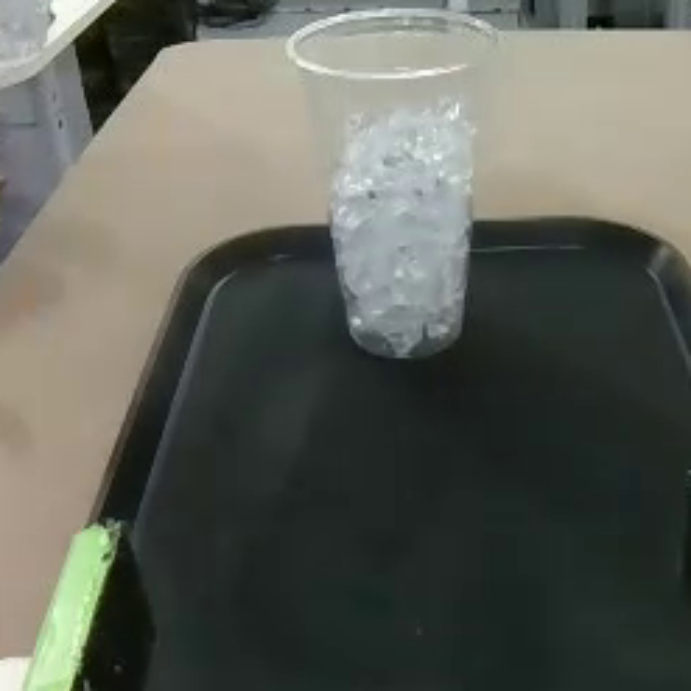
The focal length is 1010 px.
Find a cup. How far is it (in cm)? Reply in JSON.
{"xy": [373, 90], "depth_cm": 40.4}
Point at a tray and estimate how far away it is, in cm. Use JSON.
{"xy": [409, 566], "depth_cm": 36.1}
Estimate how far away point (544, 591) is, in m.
0.346
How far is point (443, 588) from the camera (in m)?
0.351
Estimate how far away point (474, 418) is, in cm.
43.4
